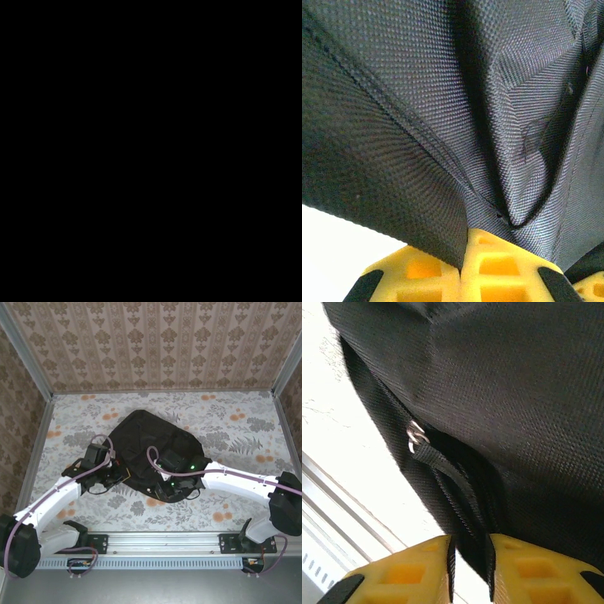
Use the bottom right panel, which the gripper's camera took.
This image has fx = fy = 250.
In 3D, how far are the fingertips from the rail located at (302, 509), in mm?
about 257 millimeters

